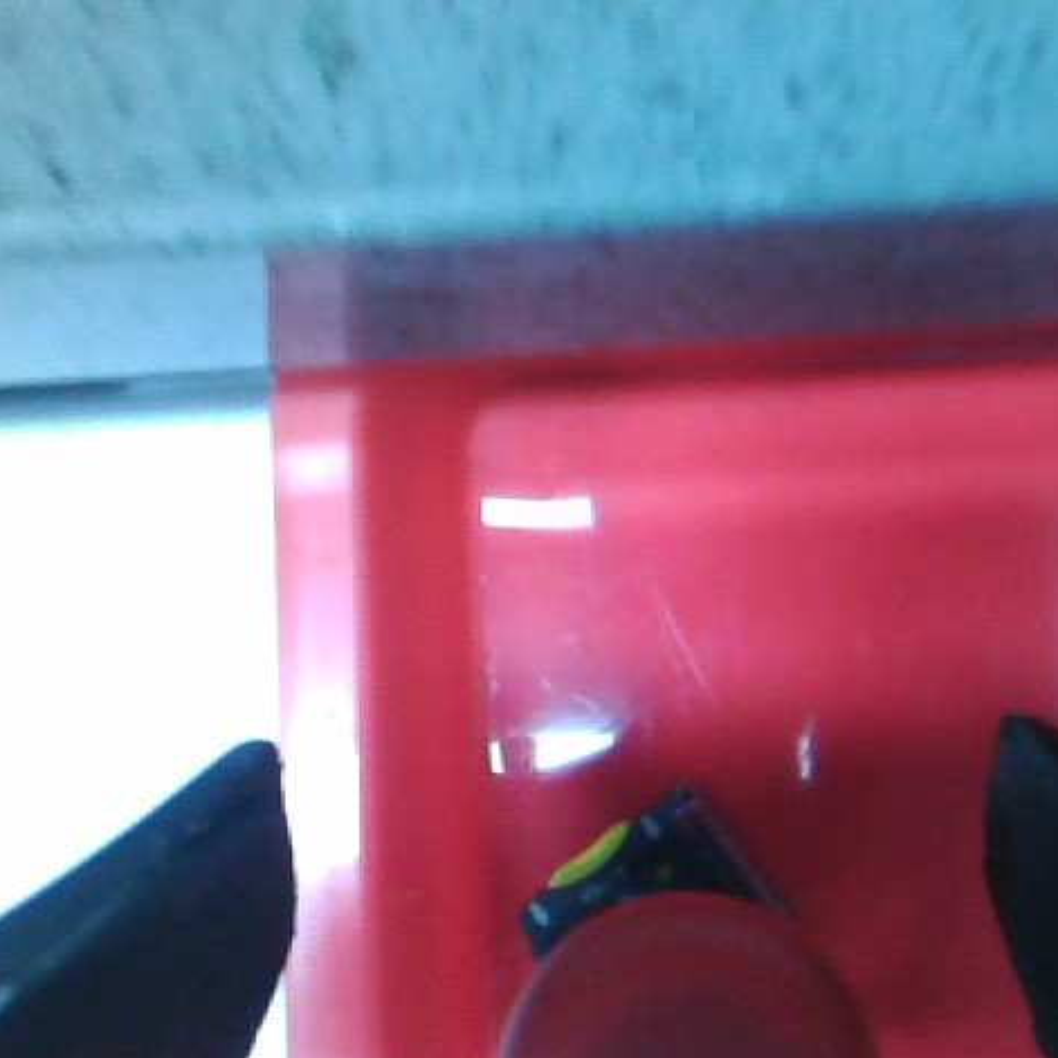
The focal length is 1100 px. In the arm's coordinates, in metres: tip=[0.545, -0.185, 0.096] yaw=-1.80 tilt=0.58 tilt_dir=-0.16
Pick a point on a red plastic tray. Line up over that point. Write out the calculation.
Red plastic tray: at (573, 594)
Going straight down, the gripper lands at: (669, 796)
Error right in the picture ≈ -0.015 m
Error up in the picture ≈ 0.032 m
Picture right, in the arm's axes = (cos(yaw), sin(yaw)) = (cos(-1.80), sin(-1.80)) = (-0.227, -0.974)
Picture up, in the arm's axes = (-sin(yaw), cos(yaw)) = (0.974, -0.227)
Move = error right * picture right + error up * picture up = -0.015 * (-0.227, -0.974) + 0.032 * (0.974, -0.227) = (0.035, 0.007) m
New position = tip + move = (0.545, -0.185) + (0.035, 0.007) = (0.580, -0.178) m
Length of the move = sqrt(0.035^2 + 0.007^2) = 0.036 m
Lined up before the move (within 0.02 m)? 0.036 >= 0.02, so no
